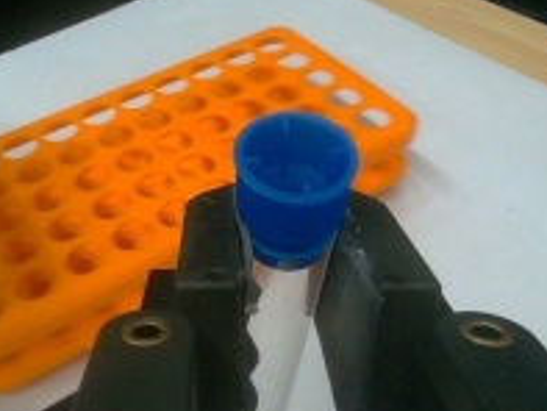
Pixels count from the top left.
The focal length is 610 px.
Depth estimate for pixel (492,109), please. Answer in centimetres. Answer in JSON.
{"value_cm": 38.8}

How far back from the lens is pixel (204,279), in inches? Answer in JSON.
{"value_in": 2.9}

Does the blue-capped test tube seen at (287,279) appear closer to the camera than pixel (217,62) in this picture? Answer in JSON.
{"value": true}

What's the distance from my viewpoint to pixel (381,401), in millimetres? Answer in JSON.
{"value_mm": 79}

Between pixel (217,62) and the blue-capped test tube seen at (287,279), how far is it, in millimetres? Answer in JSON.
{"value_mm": 288}

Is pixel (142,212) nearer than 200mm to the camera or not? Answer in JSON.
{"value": false}

